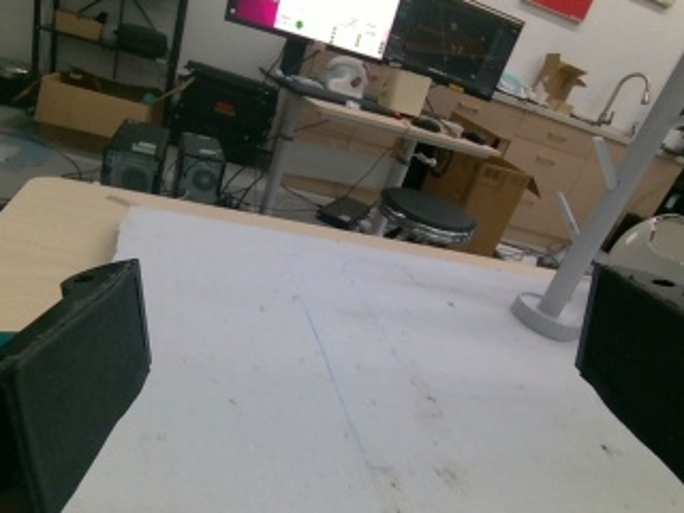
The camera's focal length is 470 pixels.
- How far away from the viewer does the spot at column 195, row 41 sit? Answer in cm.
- 286.4 centimetres
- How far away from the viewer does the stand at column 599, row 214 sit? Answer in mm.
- 401 millimetres
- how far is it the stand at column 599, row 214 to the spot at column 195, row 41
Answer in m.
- 3.018 metres
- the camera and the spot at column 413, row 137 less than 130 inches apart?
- yep
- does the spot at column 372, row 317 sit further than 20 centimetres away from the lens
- yep
